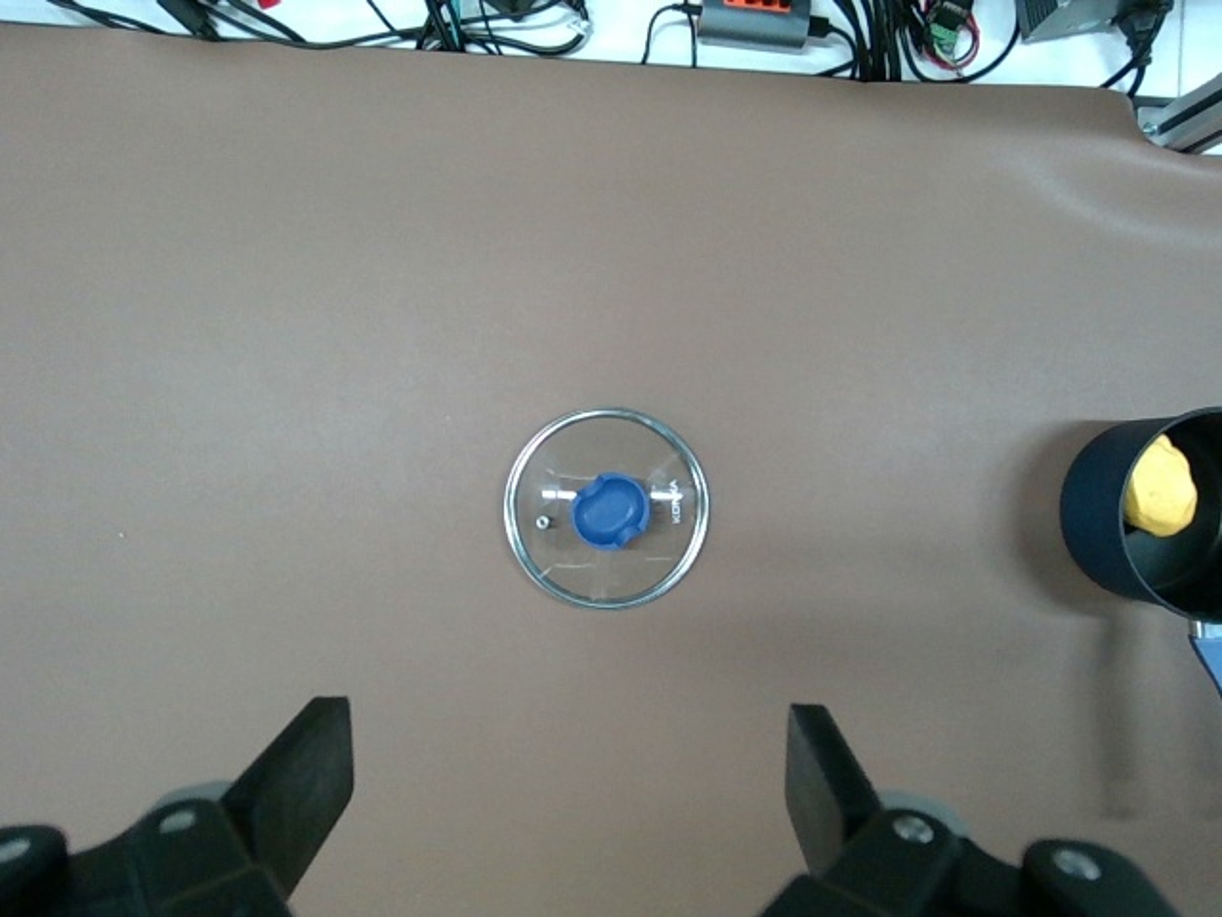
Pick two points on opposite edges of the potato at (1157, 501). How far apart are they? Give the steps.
Physical size ≈ 7.4 cm
Edge pixels: (1144, 529), (1182, 452)
Size in the image = √((1182 − 1144)² + (529 − 452)²) = 86 px
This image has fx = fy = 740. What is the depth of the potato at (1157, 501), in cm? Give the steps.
Distance from the camera = focal length × physical size / size in the image = 740 × 7.4 / 86 = 63.7 cm
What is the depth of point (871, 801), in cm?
11.6
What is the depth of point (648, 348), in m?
0.640
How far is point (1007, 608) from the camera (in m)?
0.652
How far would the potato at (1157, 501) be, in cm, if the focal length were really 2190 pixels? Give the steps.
Distance from the camera = focal length × physical size / size in the image = 2190 × 7.4 / 86 = 188.4 cm
